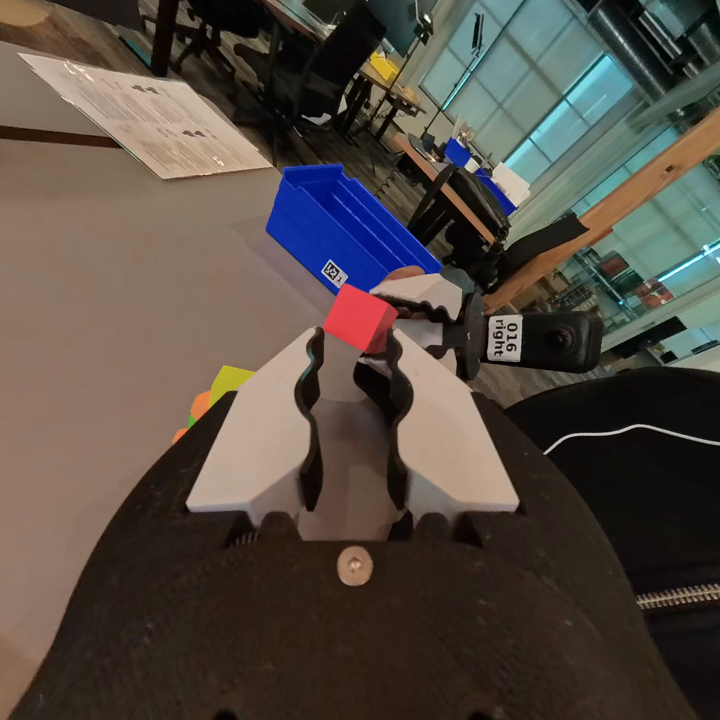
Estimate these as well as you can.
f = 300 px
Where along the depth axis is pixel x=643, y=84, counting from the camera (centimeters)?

Maybe 402.7 centimeters.

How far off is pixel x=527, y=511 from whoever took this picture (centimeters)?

Roughly 6.2 centimeters from the viewpoint.

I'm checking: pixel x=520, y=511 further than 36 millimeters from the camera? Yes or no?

yes

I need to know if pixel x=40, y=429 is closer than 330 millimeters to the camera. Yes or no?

yes

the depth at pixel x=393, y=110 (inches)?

It's roughly 160.6 inches from the lens.

